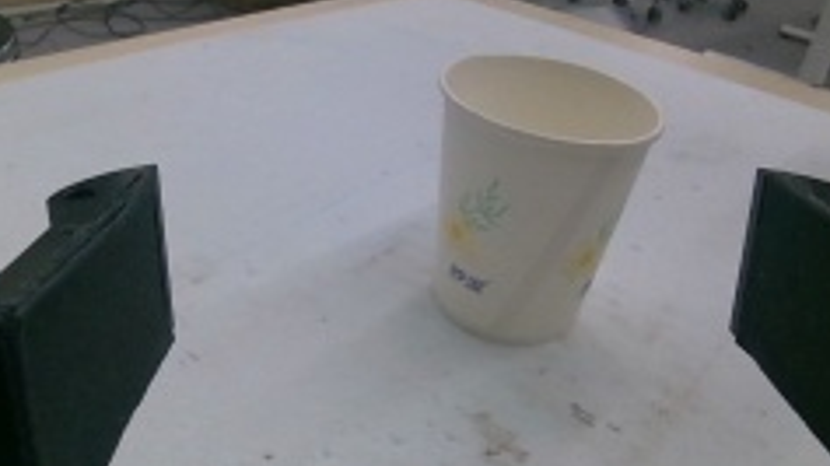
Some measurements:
Taking its longest dimension, the cup at (569, 113) measures about 0.10 meters.
The physical width of the cup at (569, 113) comes out to 0.06 meters.
The scene depth at the cup at (569, 113) is 0.26 meters.
